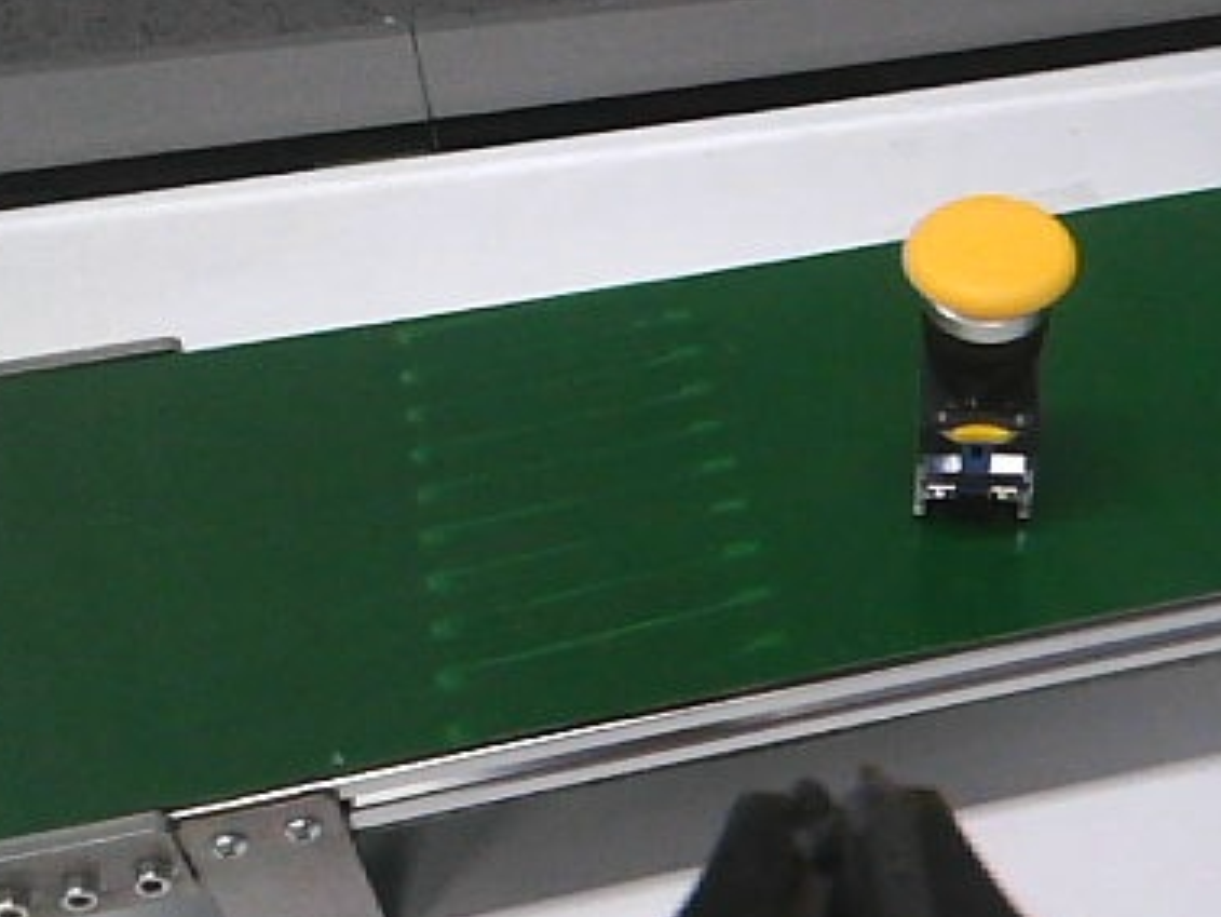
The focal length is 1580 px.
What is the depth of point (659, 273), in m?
0.56
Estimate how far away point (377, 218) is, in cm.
58.1
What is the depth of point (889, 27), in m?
0.63
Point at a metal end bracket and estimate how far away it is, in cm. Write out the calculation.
Position in the image: (286, 876)
Edges: (219, 908), (358, 854)
Size in the image = √((358 - 219)² + (908 - 854)²) = 149 px
Physical size ≈ 3.4 cm
Depth = focal length · physical size / size in the image = 1580 · 3.4 / 149 = 36.1 cm
